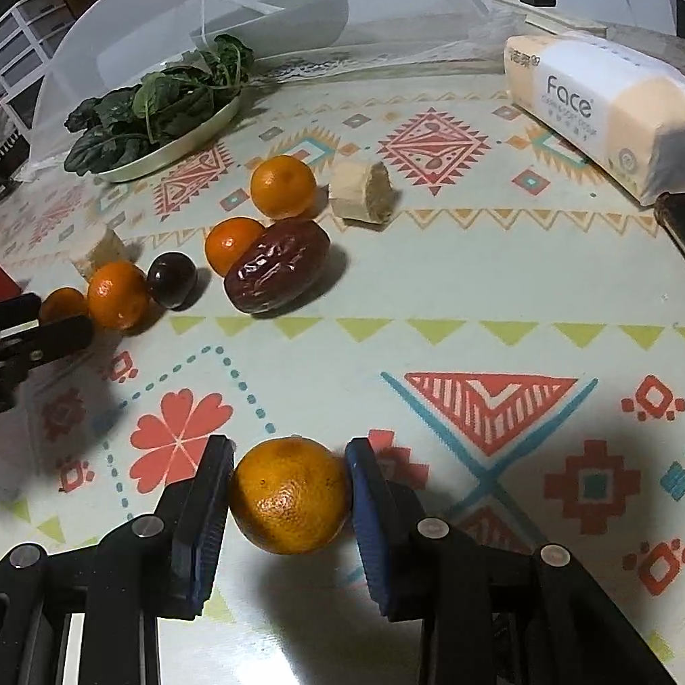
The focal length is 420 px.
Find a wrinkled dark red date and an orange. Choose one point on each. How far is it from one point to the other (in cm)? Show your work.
Wrinkled dark red date: pixel (281, 265), depth ≈ 17.2 cm
Orange: pixel (289, 494), depth ≈ 10.0 cm
Difference in the image plane ≈ 7.0 cm
Depth difference = 17.2 - 10.0 = 7.2 cm
Distance = √(difference in the image plane² + depth difference²) = √(7.0² + 7.2²) = 10.0 cm
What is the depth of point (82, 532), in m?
0.156
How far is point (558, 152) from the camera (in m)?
0.193
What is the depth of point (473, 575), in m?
0.061
